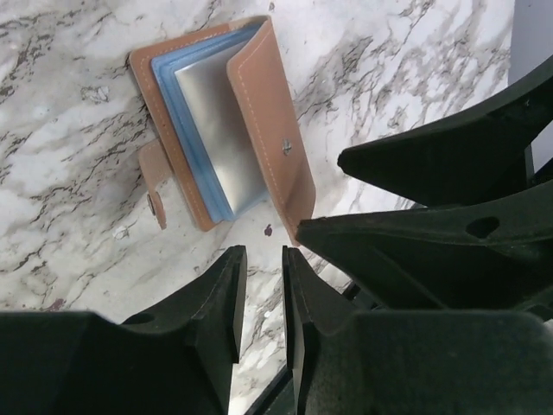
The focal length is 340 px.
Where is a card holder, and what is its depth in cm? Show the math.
Position in the image: (213, 86)
Endpoints: (190, 34), (237, 216)
Span in the image = sqrt((237 - 190)^2 + (216 - 34)^2) = 188 px
Actual span: about 10.2 cm
Depth = focal length * actual span / span in the image = 340 * 10.2 / 188 = 18.4 cm
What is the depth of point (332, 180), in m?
0.285
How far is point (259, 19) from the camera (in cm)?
19.4
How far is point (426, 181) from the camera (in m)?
0.186
